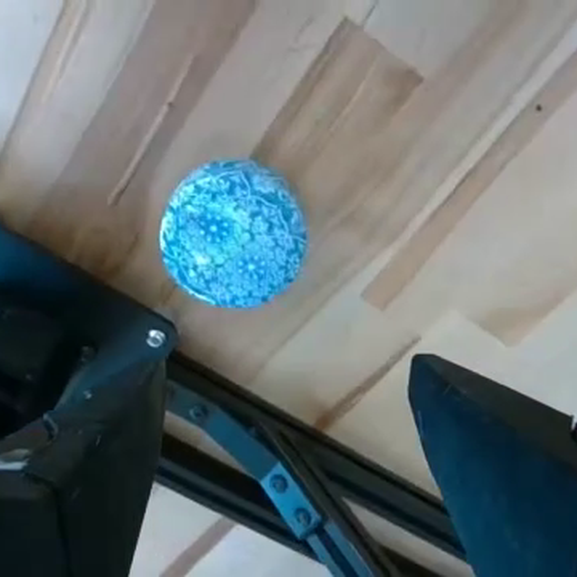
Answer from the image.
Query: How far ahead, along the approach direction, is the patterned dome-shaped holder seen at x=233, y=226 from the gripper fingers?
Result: 0.118 m
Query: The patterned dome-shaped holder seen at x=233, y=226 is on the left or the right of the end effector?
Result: left
